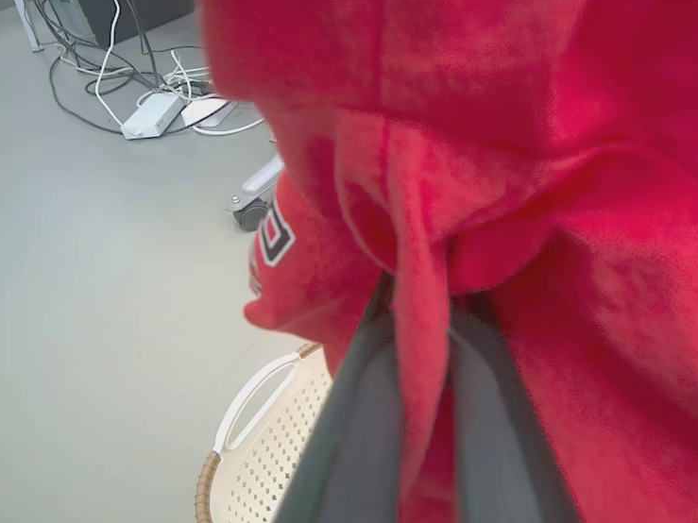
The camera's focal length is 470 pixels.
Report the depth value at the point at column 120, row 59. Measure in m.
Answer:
1.56 m
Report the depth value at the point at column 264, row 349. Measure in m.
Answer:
0.71 m
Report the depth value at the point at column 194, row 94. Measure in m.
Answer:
1.32 m
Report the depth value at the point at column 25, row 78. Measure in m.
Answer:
1.54 m
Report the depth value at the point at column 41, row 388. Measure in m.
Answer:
0.73 m
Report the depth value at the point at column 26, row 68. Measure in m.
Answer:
1.61 m
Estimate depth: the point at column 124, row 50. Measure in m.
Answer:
1.61 m
